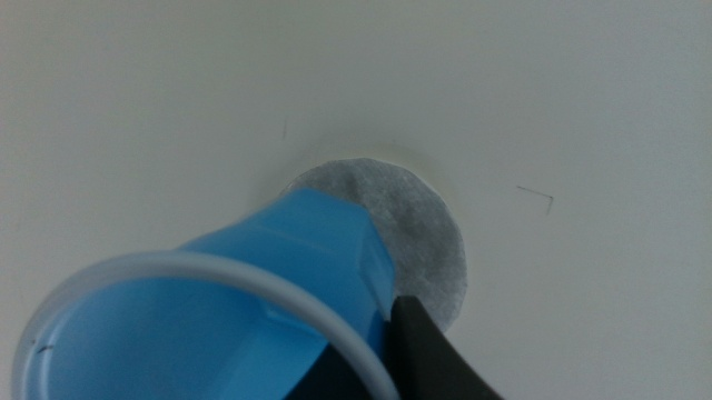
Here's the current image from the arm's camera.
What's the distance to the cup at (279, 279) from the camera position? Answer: about 14.7 cm
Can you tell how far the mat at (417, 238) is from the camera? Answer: about 20.2 cm
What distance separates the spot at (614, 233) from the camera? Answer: about 20.0 cm
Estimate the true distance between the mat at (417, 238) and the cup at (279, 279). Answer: about 7.3 cm
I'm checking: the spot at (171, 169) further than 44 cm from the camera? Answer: no
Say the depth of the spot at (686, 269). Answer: about 19.7 cm
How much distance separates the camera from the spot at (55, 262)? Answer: about 22.9 cm
